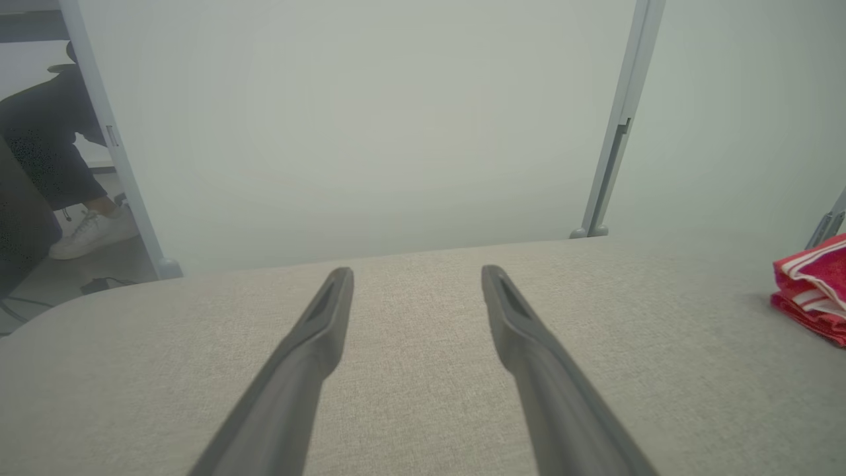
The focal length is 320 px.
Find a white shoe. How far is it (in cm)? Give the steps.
Position in the image: (101, 230)
Endpoints: (84, 217), (96, 249)
Span in the image = √((96 − 84)² + (249 − 217)²) = 34 px
True span ≈ 13.3 cm
Depth = focal length × true span / span in the image = 320 × 13.3 / 34 = 125.2 cm
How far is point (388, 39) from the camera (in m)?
0.563
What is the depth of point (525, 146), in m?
0.701
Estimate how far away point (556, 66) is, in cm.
63.1
